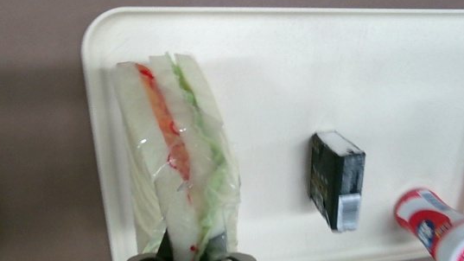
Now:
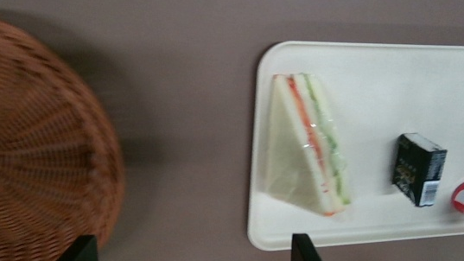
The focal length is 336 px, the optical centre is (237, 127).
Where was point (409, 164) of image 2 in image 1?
[321, 174]
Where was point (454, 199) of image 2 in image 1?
[397, 213]
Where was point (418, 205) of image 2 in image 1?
[336, 228]
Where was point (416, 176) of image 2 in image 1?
[329, 190]
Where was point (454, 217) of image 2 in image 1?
[400, 236]
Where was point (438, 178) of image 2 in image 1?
[358, 191]
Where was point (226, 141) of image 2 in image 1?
[64, 153]
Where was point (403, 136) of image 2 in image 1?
[315, 135]
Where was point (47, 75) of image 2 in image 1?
out of view
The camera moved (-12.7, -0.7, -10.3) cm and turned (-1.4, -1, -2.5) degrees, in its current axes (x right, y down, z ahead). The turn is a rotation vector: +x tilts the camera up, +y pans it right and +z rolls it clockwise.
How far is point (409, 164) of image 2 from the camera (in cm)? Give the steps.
Match in image 1: (321, 174)
Lens distortion: small
Without the rotation = (321, 174) rotated by (1.4, 1, 2.5) degrees = (325, 170)
Disparity in x = 325 − 409 = -84 px
Pixels from centre = 325 − 237 = 88 px
Depth = (focal length × move right − pixels from centre × move ahead) / disparity = (336 × (-12.7) − 88 × (-10.3)) / (-84) = (-4267.2 − (-906.4)) / (-84) = -3360.8 / (-84) = 40.0 cm
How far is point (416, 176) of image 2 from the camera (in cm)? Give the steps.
Match in image 1: (329, 190)
Lens distortion: small
Without the rotation = (329, 190) rotated by (1.4, 1, 2.5) degrees = (332, 186)
Disparity in x = 332 − 416 = -84 px
Pixels from centre = 332 − 237 = 95 px
Depth = (focal length × move right − pixels from centre × move ahead) / disparity = (336 × (-12.7) − 95 × (-10.3)) / (-84) = (-4267.2 − (-978.5)) / (-84) = -3288.7 / (-84) = 39.2 cm
